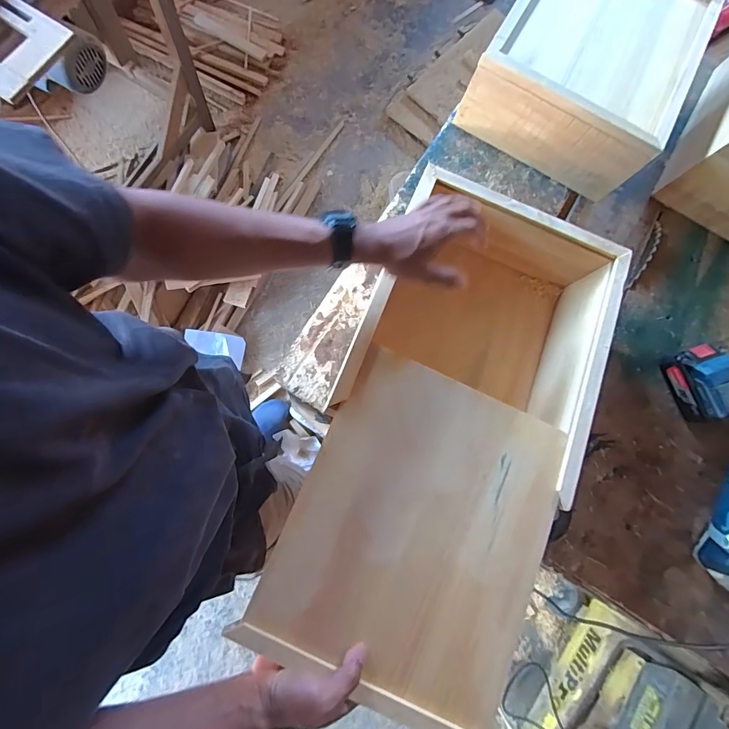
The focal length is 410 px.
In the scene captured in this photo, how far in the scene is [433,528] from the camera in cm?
48.6

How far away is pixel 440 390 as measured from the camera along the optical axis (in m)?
0.51

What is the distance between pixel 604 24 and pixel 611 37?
1.09 inches

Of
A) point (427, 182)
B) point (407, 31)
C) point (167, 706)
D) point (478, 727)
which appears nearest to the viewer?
point (167, 706)

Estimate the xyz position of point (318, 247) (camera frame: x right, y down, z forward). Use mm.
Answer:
(-49, -126, 423)

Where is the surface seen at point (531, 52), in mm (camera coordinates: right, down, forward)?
(259, -487, 608)

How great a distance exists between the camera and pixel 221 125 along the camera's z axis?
151.6 cm

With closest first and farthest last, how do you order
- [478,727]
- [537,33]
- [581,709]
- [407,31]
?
[478,727] < [537,33] < [581,709] < [407,31]

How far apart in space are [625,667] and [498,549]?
3.357 feet

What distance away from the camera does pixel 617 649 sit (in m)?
1.21

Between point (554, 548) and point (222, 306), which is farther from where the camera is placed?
point (222, 306)

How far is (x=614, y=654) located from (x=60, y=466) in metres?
1.47

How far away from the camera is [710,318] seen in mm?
738

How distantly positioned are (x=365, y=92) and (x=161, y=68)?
81.7 centimetres

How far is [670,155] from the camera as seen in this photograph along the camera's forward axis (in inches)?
30.34

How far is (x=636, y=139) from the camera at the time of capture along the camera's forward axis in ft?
1.99

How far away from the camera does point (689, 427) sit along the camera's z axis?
0.70 m

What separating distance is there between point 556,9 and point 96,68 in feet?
4.27

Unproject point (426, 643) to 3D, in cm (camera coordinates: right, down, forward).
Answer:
(6.2, 28.7, 46.2)

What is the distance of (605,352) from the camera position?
544 mm

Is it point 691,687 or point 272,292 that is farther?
point 272,292

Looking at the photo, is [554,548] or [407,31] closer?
[554,548]

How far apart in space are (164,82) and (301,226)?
157.8cm
